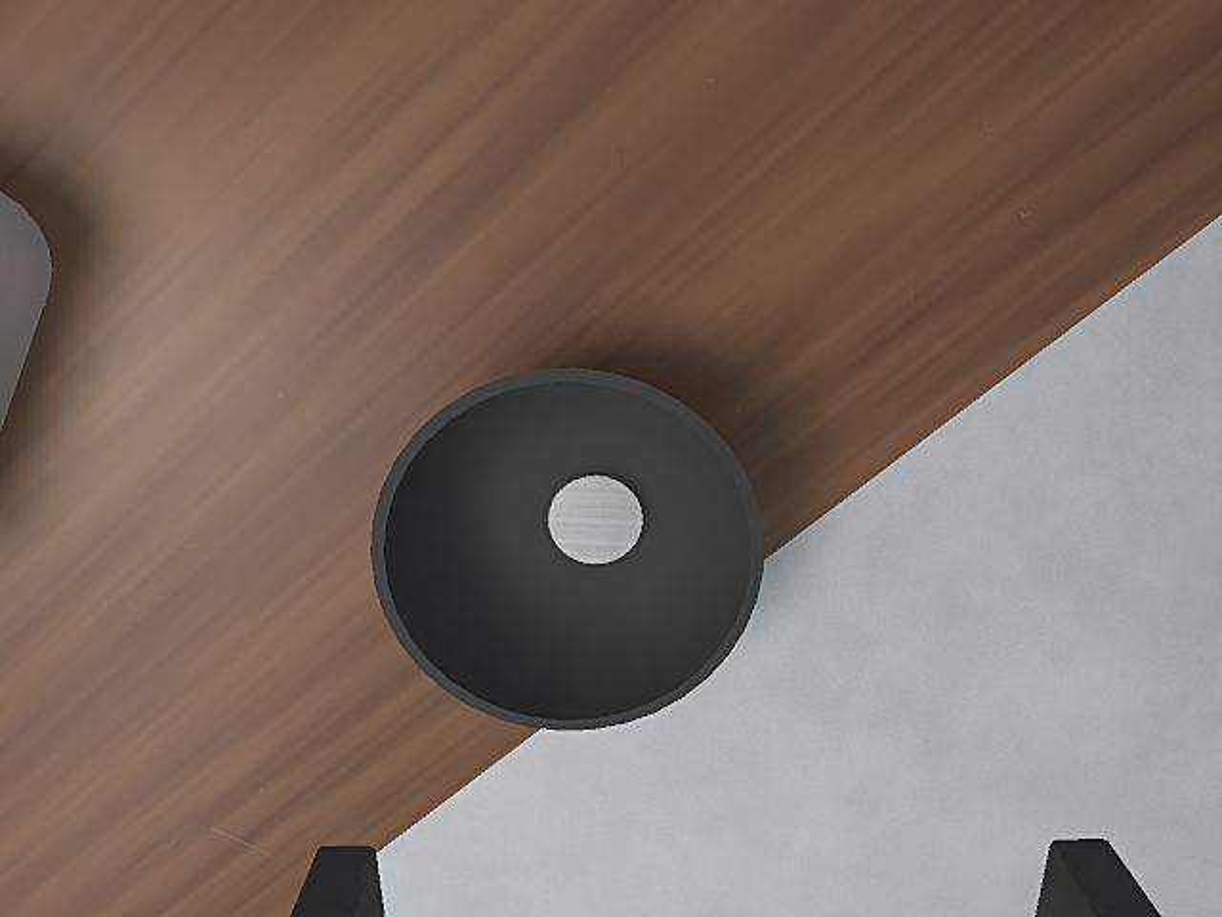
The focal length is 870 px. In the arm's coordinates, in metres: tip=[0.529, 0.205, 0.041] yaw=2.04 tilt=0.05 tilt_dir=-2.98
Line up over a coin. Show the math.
Coin: at (594, 518)
Going straight down, the gripper lands at: (653, 530)
Error right in the image ≈ -0.016 m
Error up in the image ≈ 0.005 m
Image right, in the arm's axes = (cos(yaw), sin(yaw)) = (cos(2.04), sin(2.04)) = (-0.452, 0.892)
Image up, in the arm's axes = (-sin(yaw), cos(yaw)) = (-0.892, -0.452)
Move = error right × image right + error up × image up = -0.016 × (-0.452, 0.892) + 0.005 × (-0.892, -0.452) = (0.003, -0.017) m
Goal = tip + move = (0.529, 0.205) + (0.003, -0.017) = (0.532, 0.188) m
Length of the move = √(0.003² + (-0.017)²) = 0.017 m
Lined up to begin with (within 0.02 m)? 0.017 < 0.02, so yes
